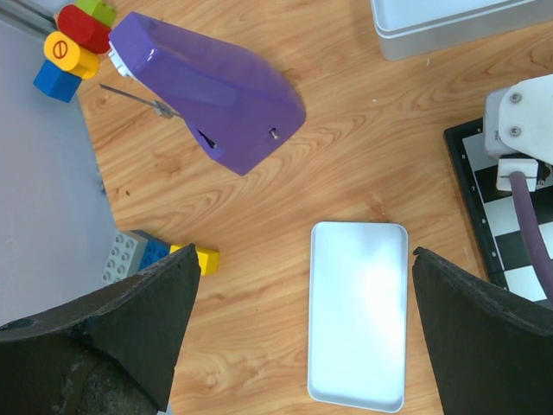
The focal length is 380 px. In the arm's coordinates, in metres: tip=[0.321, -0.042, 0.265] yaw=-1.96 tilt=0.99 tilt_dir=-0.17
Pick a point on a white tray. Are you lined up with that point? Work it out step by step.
White tray: pixel (359, 251)
Going straight down, the gripper lands at: (379, 242)
Offset right in the image ≈ -0.020 m
Offset up in the image ≈ -0.008 m
Image right, in the arm's axes = (cos(yaw), sin(yaw)) = (cos(-1.96), sin(-1.96)) = (-0.379, -0.925)
Image up, in the arm's axes = (-sin(yaw), cos(yaw)) = (0.925, -0.379)
Move = offset right × image right + offset up × image up = -0.020 × (-0.379, -0.925) + (-0.008) × (0.925, -0.379) = (0.000, 0.022) m
Target = tip + move = (0.321, -0.042) + (0.000, 0.022) = (0.321, -0.020) m
Distance to move = √(0.000² + 0.022²) = 0.022 m
Lined up (within 0.02 m)? 0.022 ≥ 0.02, so no
